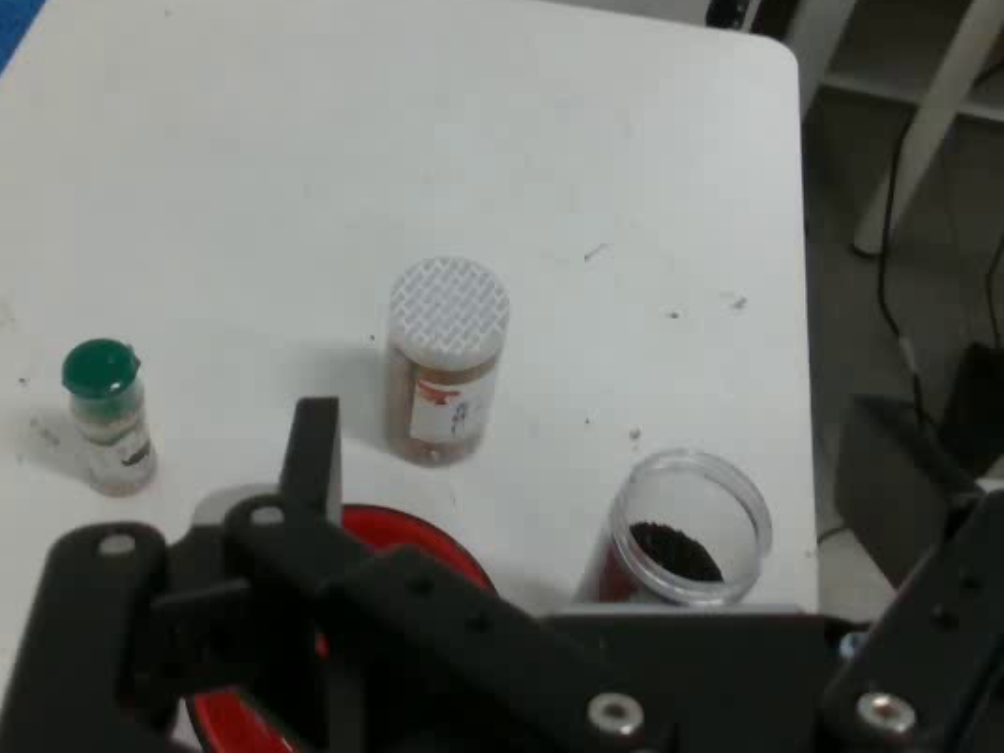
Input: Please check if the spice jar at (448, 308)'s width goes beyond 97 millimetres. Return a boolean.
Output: False
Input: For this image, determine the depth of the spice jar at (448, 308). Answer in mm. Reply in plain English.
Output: Close to 592 millimetres.
